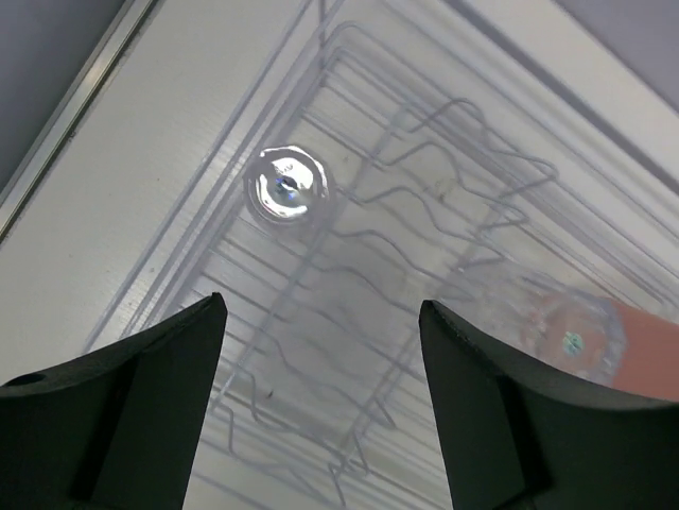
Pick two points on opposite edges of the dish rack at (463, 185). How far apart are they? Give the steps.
Real size ~ 41.3 cm
Opposite edges: (214, 489), (539, 97)
Apparent size = sqrt((539 - 214)**2 + (489 - 97)**2) = 509 px
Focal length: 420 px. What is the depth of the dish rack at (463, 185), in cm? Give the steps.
Distance from the camera = focal length * real size / apparent size = 420 * 41.3 / 509 = 34.1 cm
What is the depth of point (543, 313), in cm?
23.4
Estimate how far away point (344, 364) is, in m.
0.336
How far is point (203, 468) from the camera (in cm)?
32.7
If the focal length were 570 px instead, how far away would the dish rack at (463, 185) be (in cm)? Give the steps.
Distance from the camera = focal length * real size / apparent size = 570 * 41.3 / 509 = 46.2 cm
